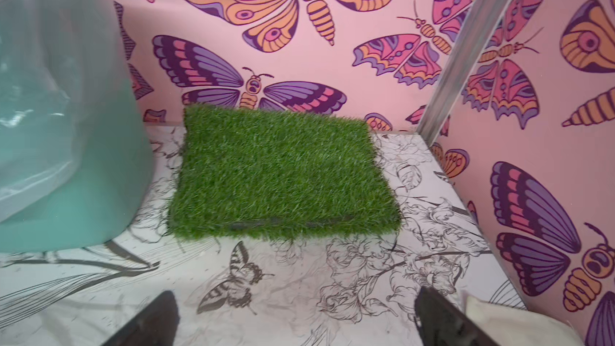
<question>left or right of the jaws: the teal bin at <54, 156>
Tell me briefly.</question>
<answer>Left for the teal bin at <54, 156>.</answer>
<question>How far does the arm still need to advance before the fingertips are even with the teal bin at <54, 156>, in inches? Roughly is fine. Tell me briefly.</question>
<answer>Roughly 5 inches.</answer>
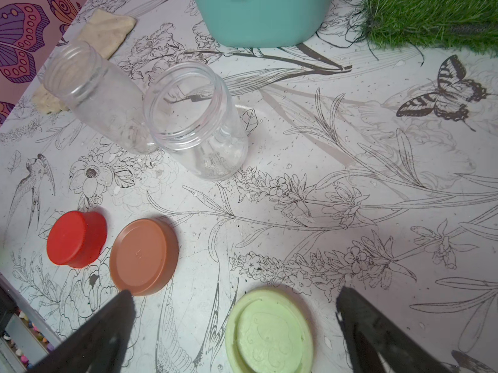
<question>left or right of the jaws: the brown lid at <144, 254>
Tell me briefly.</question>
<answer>Left for the brown lid at <144, 254>.</answer>
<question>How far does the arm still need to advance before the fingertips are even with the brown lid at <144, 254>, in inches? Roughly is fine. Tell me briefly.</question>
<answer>Roughly 5 inches.</answer>
